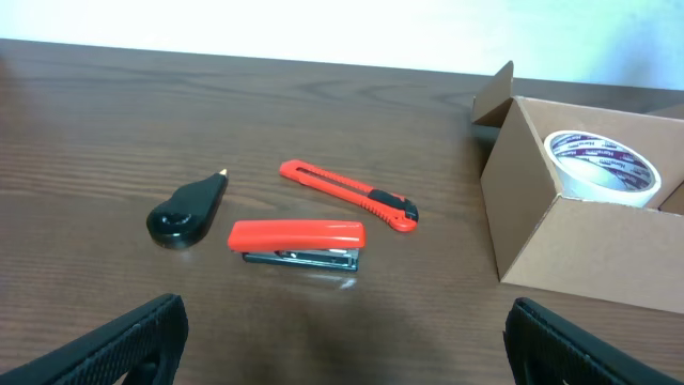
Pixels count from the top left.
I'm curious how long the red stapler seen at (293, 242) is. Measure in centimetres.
About 10.0 centimetres

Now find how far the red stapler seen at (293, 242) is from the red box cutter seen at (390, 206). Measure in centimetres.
About 10.4 centimetres

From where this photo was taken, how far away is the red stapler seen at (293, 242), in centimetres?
About 25.6 centimetres

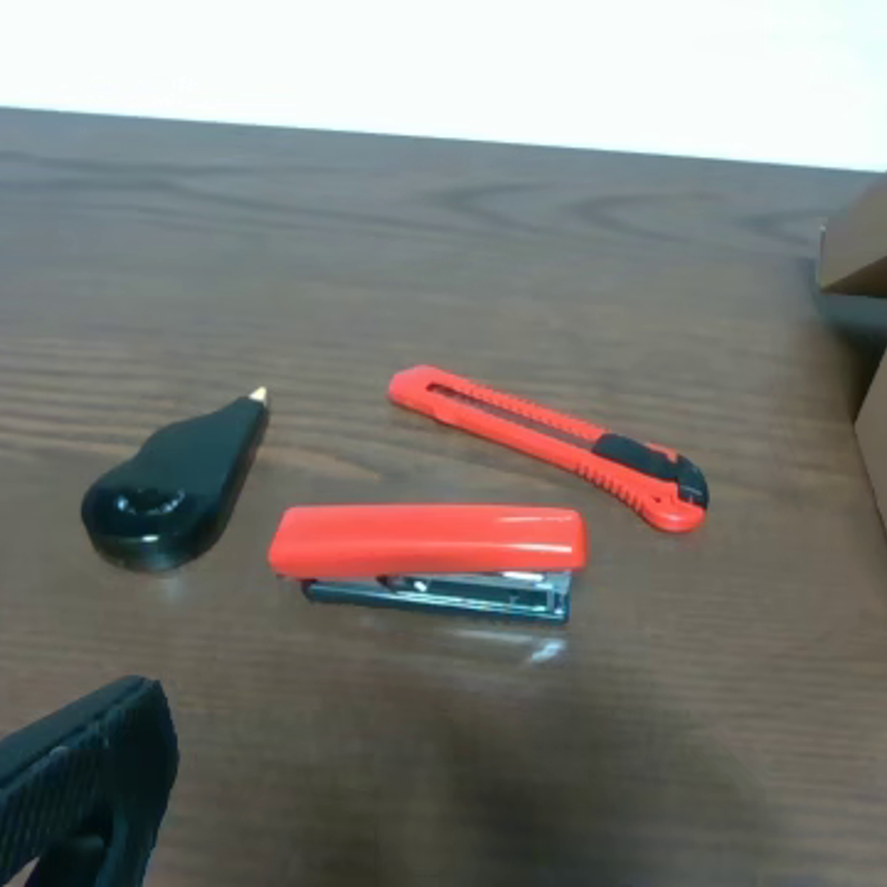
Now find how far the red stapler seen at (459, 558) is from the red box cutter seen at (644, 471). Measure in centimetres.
About 9.6 centimetres

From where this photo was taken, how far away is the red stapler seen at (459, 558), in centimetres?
About 25.5 centimetres

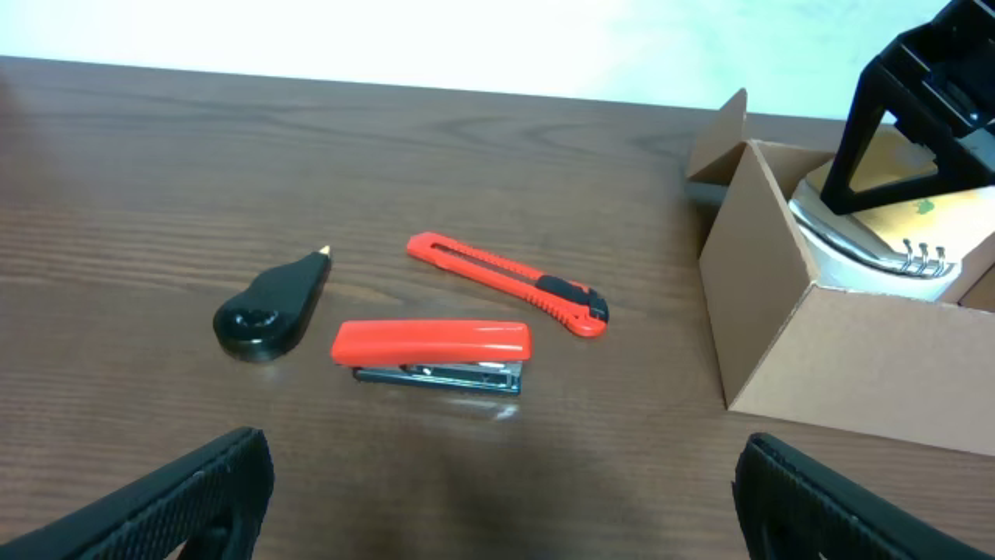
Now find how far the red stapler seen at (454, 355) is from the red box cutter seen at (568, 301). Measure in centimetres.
About 9.5 centimetres

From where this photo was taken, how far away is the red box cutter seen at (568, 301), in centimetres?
About 32.0 centimetres

